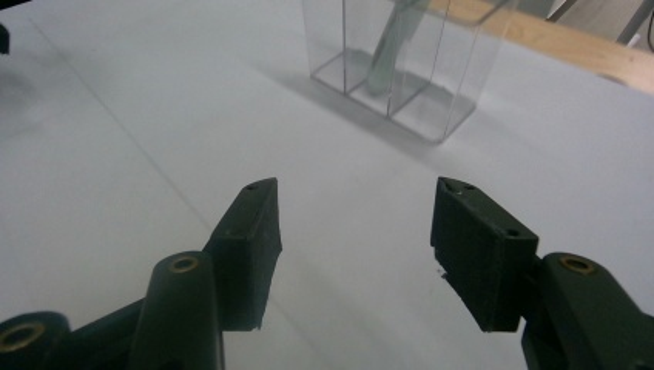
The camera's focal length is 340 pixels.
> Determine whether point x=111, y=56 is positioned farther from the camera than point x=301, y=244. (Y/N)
Y
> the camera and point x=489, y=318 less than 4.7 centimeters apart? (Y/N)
N
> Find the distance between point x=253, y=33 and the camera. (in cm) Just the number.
33
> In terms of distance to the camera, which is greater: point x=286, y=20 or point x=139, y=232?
point x=286, y=20
